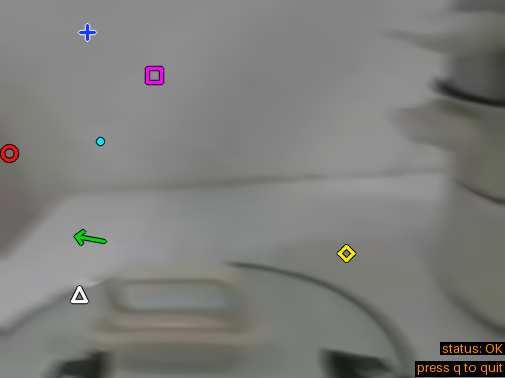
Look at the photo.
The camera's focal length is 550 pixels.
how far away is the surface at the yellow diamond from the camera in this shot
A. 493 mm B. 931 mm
A

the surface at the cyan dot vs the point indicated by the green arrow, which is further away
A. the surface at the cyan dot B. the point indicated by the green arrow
A

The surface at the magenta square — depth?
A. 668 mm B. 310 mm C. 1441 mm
A

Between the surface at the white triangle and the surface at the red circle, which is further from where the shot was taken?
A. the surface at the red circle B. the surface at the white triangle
A

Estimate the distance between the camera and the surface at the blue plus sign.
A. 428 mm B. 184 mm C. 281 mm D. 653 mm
D

